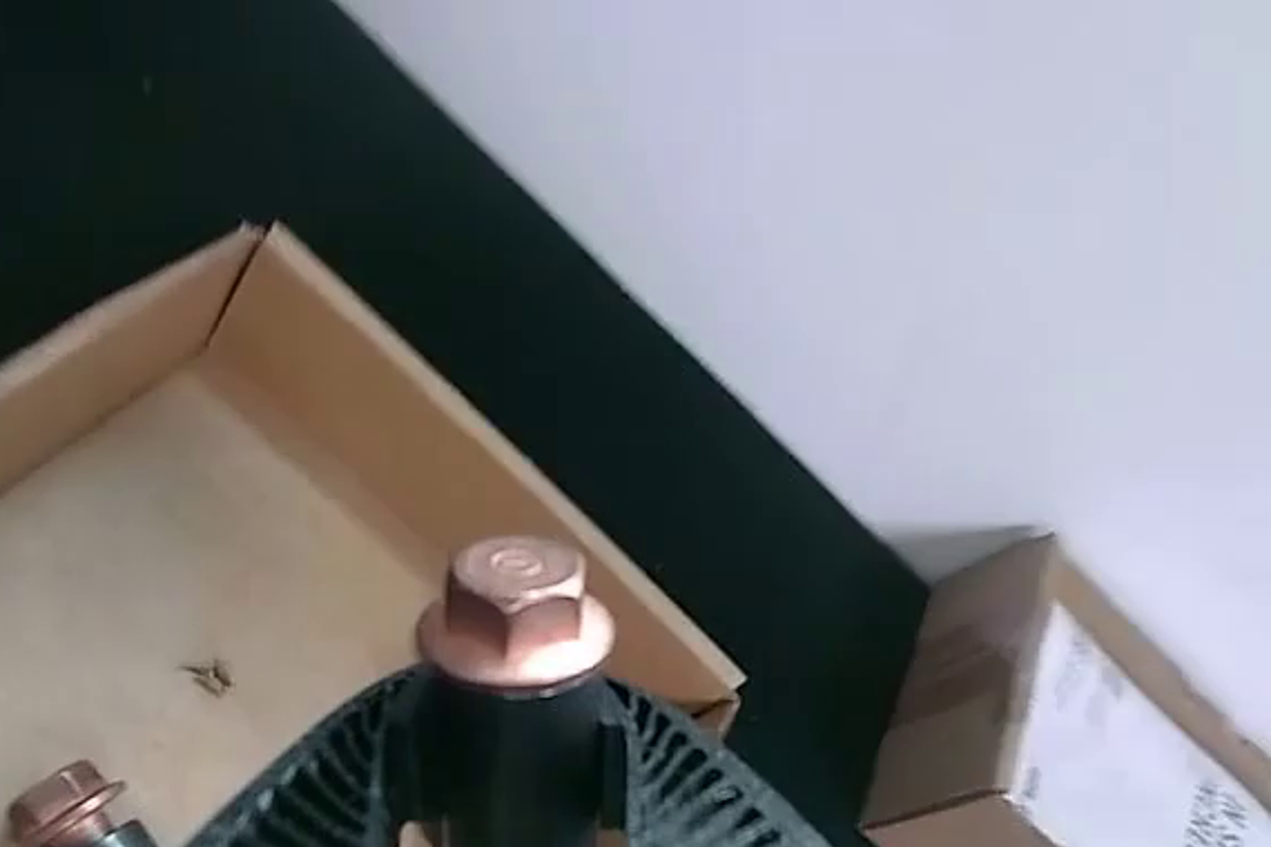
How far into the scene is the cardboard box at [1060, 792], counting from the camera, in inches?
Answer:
Approximately 12.8 inches
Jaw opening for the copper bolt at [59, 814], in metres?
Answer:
Approximately 0.016 metres
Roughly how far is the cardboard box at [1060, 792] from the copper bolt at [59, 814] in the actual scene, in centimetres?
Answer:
Approximately 29.0 centimetres
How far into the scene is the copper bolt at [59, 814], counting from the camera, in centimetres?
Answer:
Approximately 20.0 centimetres
